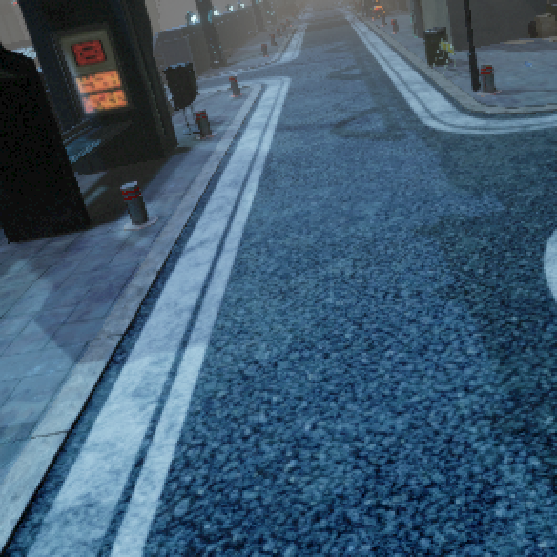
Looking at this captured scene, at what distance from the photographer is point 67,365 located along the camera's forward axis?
5.48 meters

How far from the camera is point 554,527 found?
9.65ft

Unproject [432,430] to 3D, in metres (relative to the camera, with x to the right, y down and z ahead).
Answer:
(0.93, 0.88, 3.70)

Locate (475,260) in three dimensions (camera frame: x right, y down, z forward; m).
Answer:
(1.79, -0.18, 5.38)

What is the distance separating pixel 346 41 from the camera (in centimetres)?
2575

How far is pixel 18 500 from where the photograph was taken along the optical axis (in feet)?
13.4

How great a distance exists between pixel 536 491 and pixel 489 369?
1024 mm

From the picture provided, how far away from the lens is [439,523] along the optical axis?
3.14 metres

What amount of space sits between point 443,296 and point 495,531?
2248 millimetres

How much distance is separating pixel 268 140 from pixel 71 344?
6702mm

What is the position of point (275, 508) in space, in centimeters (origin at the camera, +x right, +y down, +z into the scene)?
(1, 121, 351)

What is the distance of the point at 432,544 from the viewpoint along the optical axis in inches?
120

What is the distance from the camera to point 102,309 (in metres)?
6.31

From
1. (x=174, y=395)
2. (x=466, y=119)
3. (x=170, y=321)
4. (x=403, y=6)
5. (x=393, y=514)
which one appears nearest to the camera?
(x=393, y=514)

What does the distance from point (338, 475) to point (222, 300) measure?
8.56 feet

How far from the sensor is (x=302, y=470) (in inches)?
146

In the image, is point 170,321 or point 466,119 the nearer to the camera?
point 170,321

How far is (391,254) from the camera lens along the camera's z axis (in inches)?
231

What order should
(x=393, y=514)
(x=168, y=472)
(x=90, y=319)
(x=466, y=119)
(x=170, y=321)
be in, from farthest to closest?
(x=466, y=119)
(x=90, y=319)
(x=170, y=321)
(x=168, y=472)
(x=393, y=514)

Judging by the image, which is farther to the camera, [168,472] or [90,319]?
[90,319]

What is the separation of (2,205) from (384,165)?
17.3 feet

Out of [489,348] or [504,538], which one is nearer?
[504,538]

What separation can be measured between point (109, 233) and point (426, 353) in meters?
5.38
